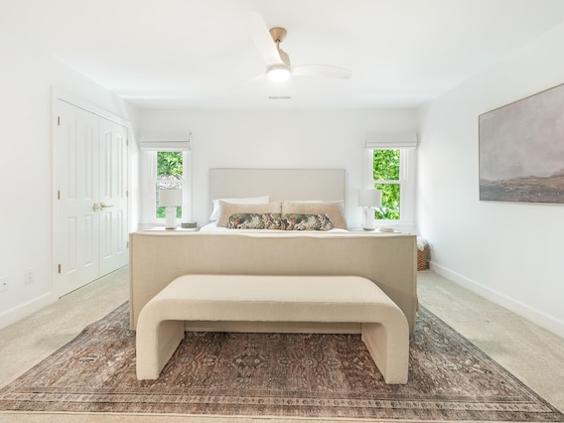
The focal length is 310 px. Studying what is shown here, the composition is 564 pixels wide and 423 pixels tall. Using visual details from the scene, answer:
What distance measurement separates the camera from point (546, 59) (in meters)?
2.52

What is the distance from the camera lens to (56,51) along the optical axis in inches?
110

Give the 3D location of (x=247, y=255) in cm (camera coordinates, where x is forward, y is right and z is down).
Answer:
(219, -25, 31)

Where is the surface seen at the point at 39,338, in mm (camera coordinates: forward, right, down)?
(2161, -1732, 902)

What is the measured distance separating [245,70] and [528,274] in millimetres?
3281

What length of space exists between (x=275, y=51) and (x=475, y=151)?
2495 mm

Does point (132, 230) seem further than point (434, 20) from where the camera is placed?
Yes

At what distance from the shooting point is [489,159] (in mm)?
3121

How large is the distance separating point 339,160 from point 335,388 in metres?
3.69

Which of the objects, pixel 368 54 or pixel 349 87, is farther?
pixel 349 87

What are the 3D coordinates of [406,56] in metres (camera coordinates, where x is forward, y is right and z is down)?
(2.96, 1.18, -1.48)

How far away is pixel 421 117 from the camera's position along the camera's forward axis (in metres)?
4.63

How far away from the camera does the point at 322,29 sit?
96.4 inches

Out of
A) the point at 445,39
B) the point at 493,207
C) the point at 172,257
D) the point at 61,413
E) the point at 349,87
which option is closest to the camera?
the point at 61,413

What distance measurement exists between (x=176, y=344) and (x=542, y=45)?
363 cm

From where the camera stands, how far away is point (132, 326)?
2.25 metres

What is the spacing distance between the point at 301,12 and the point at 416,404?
8.27 ft

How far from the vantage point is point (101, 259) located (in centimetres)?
374

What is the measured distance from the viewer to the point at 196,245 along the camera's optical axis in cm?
218

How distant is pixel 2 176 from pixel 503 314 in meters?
4.31

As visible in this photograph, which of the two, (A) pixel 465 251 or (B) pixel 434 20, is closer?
(B) pixel 434 20

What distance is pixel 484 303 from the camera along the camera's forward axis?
119 inches

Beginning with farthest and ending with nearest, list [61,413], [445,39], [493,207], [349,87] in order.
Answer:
1. [349,87]
2. [493,207]
3. [445,39]
4. [61,413]
